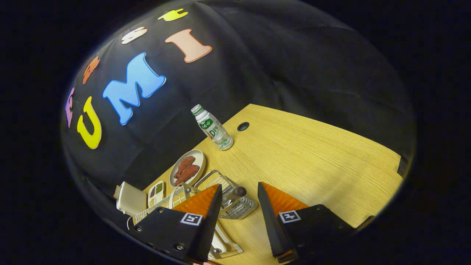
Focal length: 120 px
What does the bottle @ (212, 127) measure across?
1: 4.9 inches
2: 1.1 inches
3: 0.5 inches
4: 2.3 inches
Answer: 4
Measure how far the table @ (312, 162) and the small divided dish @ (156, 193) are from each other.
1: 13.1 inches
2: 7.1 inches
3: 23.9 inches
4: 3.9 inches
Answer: 3
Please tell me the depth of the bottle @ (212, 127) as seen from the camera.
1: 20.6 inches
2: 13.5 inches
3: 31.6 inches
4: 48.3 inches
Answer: 2
